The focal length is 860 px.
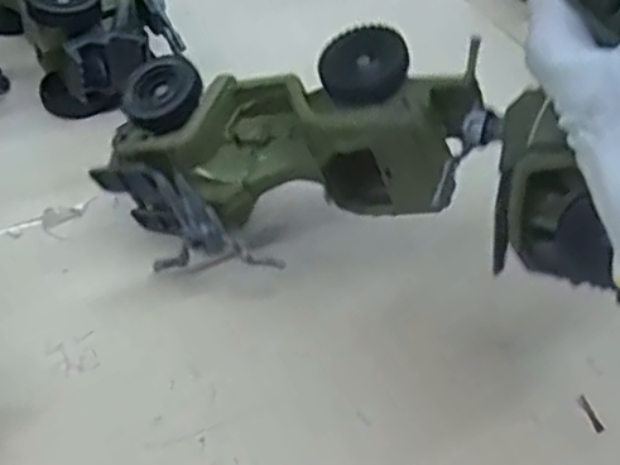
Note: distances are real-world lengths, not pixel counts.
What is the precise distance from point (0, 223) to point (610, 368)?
349 millimetres

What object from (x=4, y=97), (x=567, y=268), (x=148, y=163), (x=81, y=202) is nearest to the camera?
(x=567, y=268)

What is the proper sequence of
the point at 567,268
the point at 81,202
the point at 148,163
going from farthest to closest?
the point at 81,202 > the point at 148,163 > the point at 567,268

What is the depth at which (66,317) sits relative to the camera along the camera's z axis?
1.492 feet

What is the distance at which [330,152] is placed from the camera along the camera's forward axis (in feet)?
1.377

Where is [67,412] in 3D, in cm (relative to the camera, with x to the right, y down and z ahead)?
(-11.8, 8.8, 41.7)

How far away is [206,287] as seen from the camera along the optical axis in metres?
0.476

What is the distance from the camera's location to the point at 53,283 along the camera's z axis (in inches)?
18.57

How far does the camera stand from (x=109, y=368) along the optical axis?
0.437 meters

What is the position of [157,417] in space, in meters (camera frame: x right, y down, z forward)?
(-0.075, 0.090, 0.419)

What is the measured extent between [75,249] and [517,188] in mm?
253

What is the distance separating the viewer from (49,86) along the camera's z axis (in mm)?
569

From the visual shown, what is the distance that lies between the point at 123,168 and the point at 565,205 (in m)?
0.225

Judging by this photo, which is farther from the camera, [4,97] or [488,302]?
[4,97]

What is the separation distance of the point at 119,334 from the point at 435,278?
0.569ft

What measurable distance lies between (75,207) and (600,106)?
1.041ft

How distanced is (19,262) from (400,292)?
214 mm

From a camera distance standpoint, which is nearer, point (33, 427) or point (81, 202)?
point (33, 427)

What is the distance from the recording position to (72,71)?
53.0 centimetres

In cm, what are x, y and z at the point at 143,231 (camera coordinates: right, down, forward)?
(-9.6, 0.0, 49.5)

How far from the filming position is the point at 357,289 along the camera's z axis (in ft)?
1.566

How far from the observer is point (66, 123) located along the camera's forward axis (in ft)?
1.834

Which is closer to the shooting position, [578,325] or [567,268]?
[567,268]
